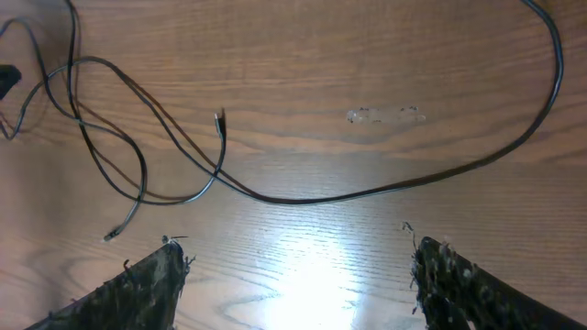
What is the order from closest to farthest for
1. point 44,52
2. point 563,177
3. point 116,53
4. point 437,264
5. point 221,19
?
1. point 437,264
2. point 563,177
3. point 221,19
4. point 116,53
5. point 44,52

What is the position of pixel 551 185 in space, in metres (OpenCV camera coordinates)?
(0.249, 0.021, 0.281)

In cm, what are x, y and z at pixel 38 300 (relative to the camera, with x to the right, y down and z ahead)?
(-46.3, 25.1, 54.1)

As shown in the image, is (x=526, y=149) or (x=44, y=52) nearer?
(x=526, y=149)

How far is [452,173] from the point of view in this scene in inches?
12.06

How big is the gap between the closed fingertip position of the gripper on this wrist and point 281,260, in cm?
29.8

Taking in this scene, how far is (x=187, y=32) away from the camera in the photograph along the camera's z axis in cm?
38.4

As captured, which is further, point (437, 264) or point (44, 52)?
point (44, 52)

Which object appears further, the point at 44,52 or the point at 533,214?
the point at 44,52

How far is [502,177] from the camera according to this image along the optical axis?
11.53 inches

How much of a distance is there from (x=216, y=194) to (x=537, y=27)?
1.268 feet

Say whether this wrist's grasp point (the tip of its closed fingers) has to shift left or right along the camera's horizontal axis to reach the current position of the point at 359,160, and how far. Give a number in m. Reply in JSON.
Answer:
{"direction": "right", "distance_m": 0.078}

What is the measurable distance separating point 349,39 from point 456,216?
22.0cm

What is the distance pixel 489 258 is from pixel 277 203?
0.775ft

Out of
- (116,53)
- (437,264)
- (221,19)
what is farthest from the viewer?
(116,53)

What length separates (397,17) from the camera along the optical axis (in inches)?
12.06

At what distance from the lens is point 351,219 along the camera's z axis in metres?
0.34

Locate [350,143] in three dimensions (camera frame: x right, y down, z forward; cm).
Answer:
(6.8, -2.3, 33.5)

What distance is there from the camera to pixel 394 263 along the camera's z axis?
0.34m

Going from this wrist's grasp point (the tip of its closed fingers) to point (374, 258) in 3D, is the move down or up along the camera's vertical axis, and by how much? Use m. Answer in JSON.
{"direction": "down", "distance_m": 0.075}

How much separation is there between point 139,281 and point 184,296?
1.360 ft

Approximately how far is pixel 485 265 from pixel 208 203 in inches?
13.05

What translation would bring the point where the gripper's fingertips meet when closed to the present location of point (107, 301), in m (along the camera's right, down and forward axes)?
(-0.038, -0.006, -0.033)

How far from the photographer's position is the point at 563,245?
11.15 inches

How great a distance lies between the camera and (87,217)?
0.48 meters

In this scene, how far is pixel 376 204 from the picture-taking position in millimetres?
334

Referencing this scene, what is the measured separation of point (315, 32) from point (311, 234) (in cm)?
23.5
